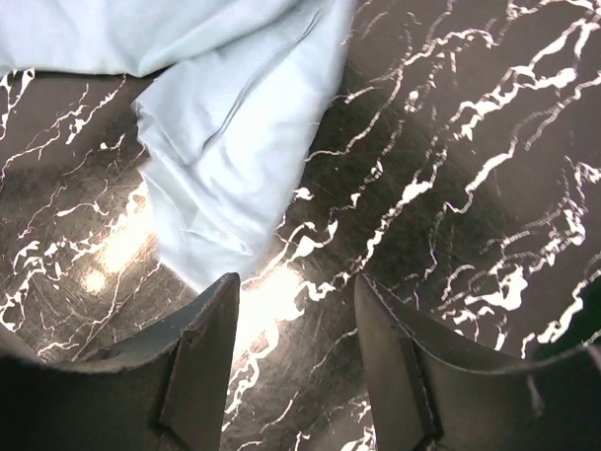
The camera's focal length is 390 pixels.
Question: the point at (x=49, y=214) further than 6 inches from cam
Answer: yes

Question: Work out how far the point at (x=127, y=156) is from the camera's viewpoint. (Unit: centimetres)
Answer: Looks like 35.9 centimetres.

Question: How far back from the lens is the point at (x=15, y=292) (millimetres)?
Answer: I'd estimate 368 millimetres.

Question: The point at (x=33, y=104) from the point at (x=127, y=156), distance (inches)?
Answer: roughly 4.1 inches

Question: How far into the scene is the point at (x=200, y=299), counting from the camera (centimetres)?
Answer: Estimated at 11.4 centimetres.

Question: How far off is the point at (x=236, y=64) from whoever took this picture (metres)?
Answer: About 0.308 metres from the camera.

